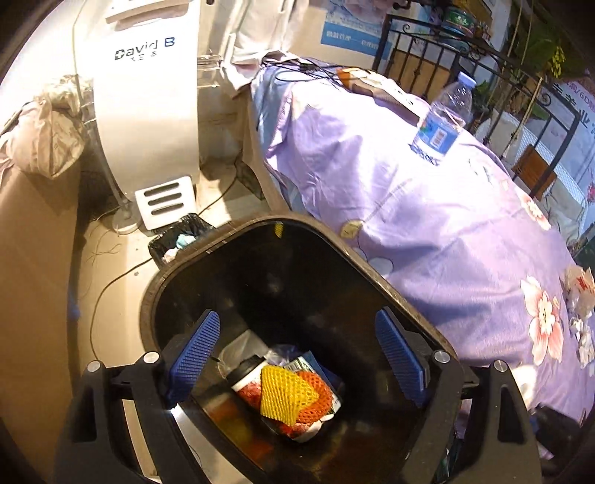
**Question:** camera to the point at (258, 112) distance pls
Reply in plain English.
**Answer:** It's 24.1 inches away.

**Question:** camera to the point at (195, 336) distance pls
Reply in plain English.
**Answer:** It's 3.4 inches away.

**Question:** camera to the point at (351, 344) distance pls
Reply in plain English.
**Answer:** It's 11.5 inches away.

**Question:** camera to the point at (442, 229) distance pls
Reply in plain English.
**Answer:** It's 9.1 inches away.

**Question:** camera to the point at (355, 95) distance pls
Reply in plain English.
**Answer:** It's 19.1 inches away.

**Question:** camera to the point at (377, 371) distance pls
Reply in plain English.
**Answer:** It's 10.9 inches away.

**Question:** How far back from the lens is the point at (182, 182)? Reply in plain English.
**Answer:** The camera is 31.4 inches from the point at (182, 182).

